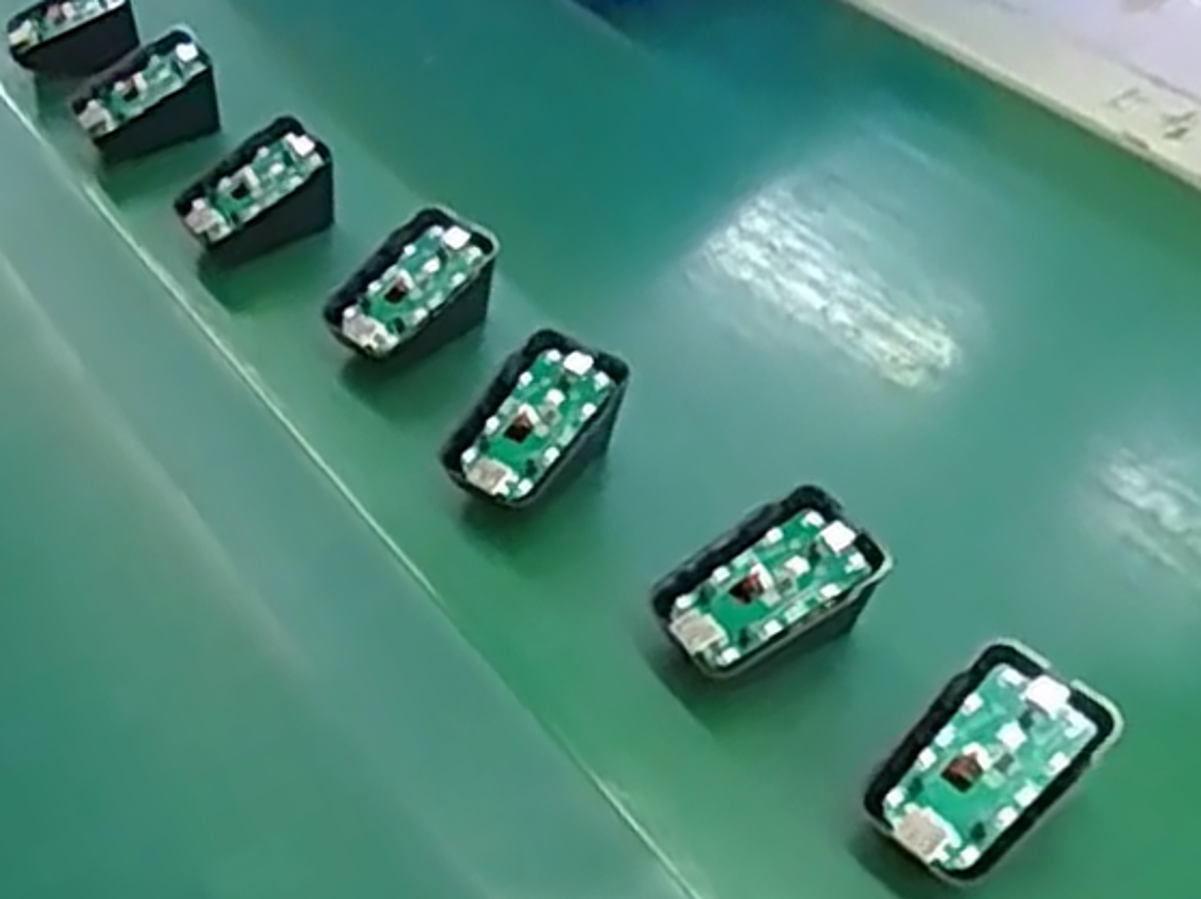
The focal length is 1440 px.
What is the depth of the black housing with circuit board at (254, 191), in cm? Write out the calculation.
Opposite edges: (194, 244), (330, 152)
True size ≈ 7.3 cm
Apparent size = √((330 - 194)² + (244 - 152)²) = 164 px
Distance from the camera = focal length × true size / apparent size = 1440 × 7.3 / 164 = 64.1 cm
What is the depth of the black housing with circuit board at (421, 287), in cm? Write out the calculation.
Opposite edges: (484, 228), (356, 358)
True size ≈ 7.4 cm
Apparent size = √((484 - 356)² + (358 - 228)²) = 182 px
Distance from the camera = focal length × true size / apparent size = 1440 × 7.4 / 182 = 58.5 cm
